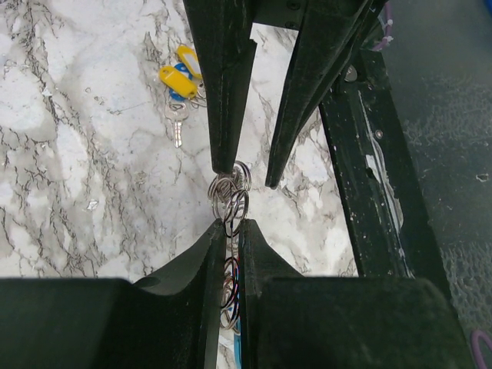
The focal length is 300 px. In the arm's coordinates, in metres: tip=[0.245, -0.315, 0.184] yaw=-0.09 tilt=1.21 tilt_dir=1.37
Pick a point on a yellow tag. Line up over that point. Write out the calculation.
Yellow tag: pixel (170, 74)
Going straight down, the gripper lands at: (194, 257)
Offset right in the image ≈ -0.039 m
Offset up in the image ≈ 0.198 m
Image right, in the arm's axes = (cos(yaw), sin(yaw)) = (cos(-0.09), sin(-0.09)) = (0.996, -0.090)
Image up, in the arm's axes = (-sin(yaw), cos(yaw)) = (0.090, 0.996)
Move = offset right × image right + offset up × image up = -0.039 × (0.996, -0.090) + 0.198 × (0.090, 0.996) = (-0.021, 0.201) m
Target = tip + move = (0.245, -0.315) + (-0.021, 0.201) = (0.224, -0.114) m
Length of the move = √((-0.021)² + 0.201²) = 0.202 m
Lined up already (within 0.02 m)? 0.202 ≥ 0.02, so no
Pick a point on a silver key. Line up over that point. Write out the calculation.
Silver key: pixel (177, 111)
Going straight down, the gripper lands at: (194, 257)
Offset right in the image ≈ -0.028 m
Offset up in the image ≈ 0.156 m
Image right, in the arm's axes = (cos(yaw), sin(yaw)) = (cos(-0.09), sin(-0.09)) = (0.996, -0.090)
Image up, in the arm's axes = (-sin(yaw), cos(yaw)) = (0.090, 0.996)
Move = offset right × image right + offset up × image up = -0.028 × (0.996, -0.090) + 0.156 × (0.090, 0.996) = (-0.014, 0.158) m
Target = tip + move = (0.245, -0.315) + (-0.014, 0.158) = (0.231, -0.157) m
Length of the move = √((-0.014)² + 0.158²) = 0.159 m
Lined up already (within 0.02 m)? 0.159 ≥ 0.02, so no
